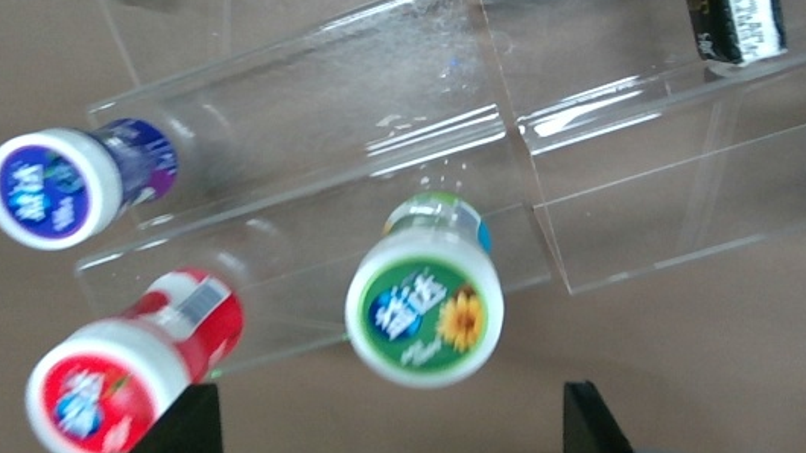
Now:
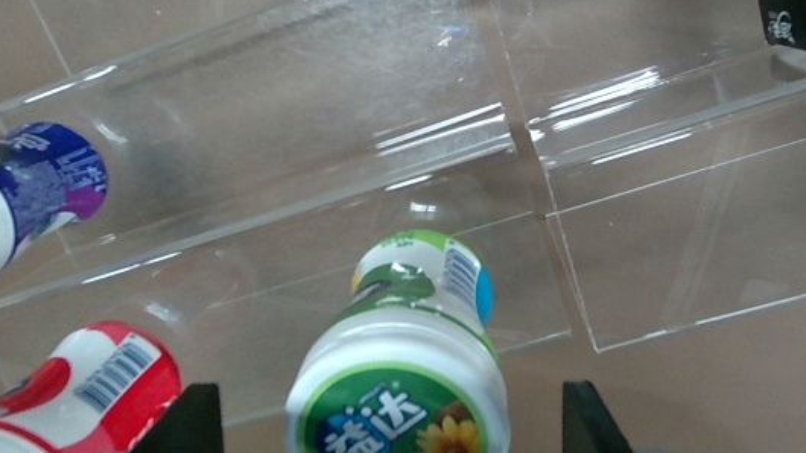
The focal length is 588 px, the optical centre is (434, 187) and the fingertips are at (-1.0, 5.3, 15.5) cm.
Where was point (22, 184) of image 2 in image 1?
[126, 160]
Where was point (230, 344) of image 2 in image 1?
[284, 286]
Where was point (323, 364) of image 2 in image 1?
[374, 261]
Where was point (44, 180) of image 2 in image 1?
[138, 160]
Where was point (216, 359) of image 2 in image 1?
[273, 299]
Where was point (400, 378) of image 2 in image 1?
[429, 266]
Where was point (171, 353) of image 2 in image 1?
[237, 293]
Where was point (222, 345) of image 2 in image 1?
[278, 287]
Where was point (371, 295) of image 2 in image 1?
[404, 224]
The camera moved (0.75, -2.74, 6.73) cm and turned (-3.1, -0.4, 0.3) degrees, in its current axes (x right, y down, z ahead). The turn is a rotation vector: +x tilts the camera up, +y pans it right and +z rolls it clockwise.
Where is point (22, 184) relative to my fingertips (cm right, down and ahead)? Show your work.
Same point in image 1: (126, 160)
Lens distortion: small
Without the rotation = (126, 160) rotated by (3.1, 0.4, -0.3) degrees = (130, 130)
Disparity in x = 130 - 22 = 108 px
Pixels from centre = 130 - 434 = -304 px
Depth = (focal length · move right - pixels from centre · move ahead) / disparity = (588 · 0.75 - (-304) · 6.73) / 108 = (441 - (-2045.92)) / 108 = 2486.92 / 108 = 23.0 cm
Right of the camera ≈ -16.3 cm
Down from the camera ≈ -0.1 cm
From the fingertips = (right, down, depth) - fingertips = (-16.3, -0.1, 23.0) - (-1.0, 5.3, 15.5) = (-15.3, -5.4, 7.5) cm
Between the fingers? no
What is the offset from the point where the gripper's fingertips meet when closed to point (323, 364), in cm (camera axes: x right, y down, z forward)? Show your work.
Same point in image 1: (374, 261)
Lens distortion: small
Without the rotation = (374, 261) rotated by (3.1, 0.4, -0.3) degrees = (379, 229)
Disparity in y = 229 - 364 = -135 px
Pixels from centre = 229 - 187 = 42 px
Depth = (focal length · move down - pixels from centre · move ahead) / disparity = (588 · (-2.74) - 42 · 6.73) / (-135) = (-1611.12 - 282.66) / (-135) = -1893.78 / (-135) = 14.0 cm
Right of the camera = (x - centre x) · depth / focal length = (323 - 434) · 14.0 / 588 = -2.6 cm
Down from the camera = (y - centre y) · depth / focal length = (364 - 187) · 14.0 / 588 = 4.2 cm
From the fingertips = (right, down, depth) - fingertips = (-2.6, 4.2, 14.0) - (-1.0, 5.3, 15.5) = (-1.6, -1.1, -1.5) cm
Between the fingers? maybe
